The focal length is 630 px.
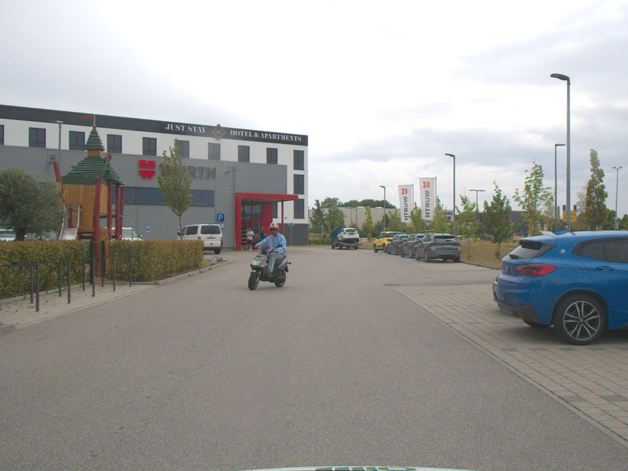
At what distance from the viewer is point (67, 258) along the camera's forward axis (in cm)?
1611

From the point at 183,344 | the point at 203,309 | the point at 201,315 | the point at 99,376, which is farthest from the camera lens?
the point at 203,309

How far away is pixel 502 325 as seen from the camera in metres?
10.4

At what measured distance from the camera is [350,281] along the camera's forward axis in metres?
19.7

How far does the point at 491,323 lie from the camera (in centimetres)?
1068

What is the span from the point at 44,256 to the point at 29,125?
61948 millimetres

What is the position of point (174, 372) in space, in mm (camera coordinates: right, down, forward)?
(-1479, 1382, 6759)

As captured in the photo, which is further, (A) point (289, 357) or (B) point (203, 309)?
(B) point (203, 309)

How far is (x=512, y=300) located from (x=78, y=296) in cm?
975

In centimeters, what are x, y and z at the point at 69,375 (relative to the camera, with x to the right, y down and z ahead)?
(-251, 137, 659)

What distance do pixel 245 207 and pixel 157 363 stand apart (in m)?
52.3

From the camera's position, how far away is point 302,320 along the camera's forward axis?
1086 centimetres

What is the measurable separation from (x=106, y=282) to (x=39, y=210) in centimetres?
263

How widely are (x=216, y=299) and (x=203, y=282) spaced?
4.82 meters

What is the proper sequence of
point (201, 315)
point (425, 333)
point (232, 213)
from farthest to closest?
point (232, 213)
point (201, 315)
point (425, 333)

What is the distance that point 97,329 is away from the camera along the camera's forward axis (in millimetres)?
9574

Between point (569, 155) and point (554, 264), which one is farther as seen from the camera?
point (569, 155)

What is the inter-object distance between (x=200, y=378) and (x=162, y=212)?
4196 cm

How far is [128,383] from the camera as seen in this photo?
623cm

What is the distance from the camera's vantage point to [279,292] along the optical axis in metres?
16.0

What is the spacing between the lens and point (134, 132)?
75.8 m

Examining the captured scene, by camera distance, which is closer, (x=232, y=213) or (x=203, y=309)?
(x=203, y=309)

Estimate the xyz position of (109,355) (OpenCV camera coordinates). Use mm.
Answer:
(-2419, 1359, 7596)
